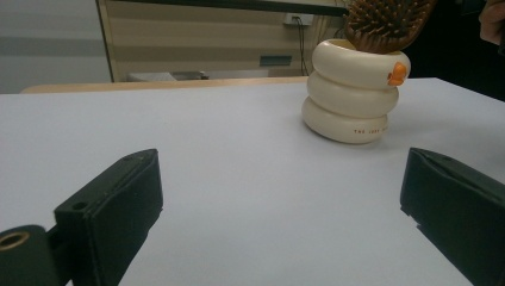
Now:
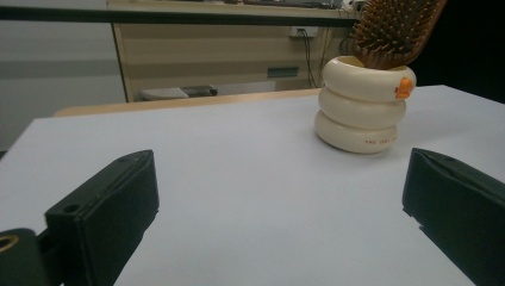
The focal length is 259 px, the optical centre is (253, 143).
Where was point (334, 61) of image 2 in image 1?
[324, 43]
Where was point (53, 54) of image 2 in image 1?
[32, 30]
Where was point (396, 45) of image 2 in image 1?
[391, 28]
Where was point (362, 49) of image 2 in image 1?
[355, 32]
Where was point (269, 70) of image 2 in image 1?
[262, 58]
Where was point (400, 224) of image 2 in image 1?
[387, 218]
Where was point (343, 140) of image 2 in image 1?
[331, 128]
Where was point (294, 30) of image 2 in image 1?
[289, 17]
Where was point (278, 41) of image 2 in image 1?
[271, 27]
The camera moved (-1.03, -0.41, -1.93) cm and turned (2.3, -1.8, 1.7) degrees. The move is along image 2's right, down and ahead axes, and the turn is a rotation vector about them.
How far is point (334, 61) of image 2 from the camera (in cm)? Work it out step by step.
Match in image 1: (324, 43)
Lens distortion: small
Without the rotation = (324, 43) rotated by (-2.3, 1.8, -1.7) degrees = (329, 52)
Shift in y = 52 - 61 = -9 px, too small to triangulate
Depth ≈ 29.9 cm
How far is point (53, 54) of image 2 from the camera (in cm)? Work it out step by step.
Match in image 1: (32, 30)
Lens distortion: small
Without the rotation = (32, 30) rotated by (-2.3, 1.8, -1.7) degrees = (46, 51)
Shift in x = 46 - 53 = -7 px, too small to triangulate
Depth ≈ 111.4 cm
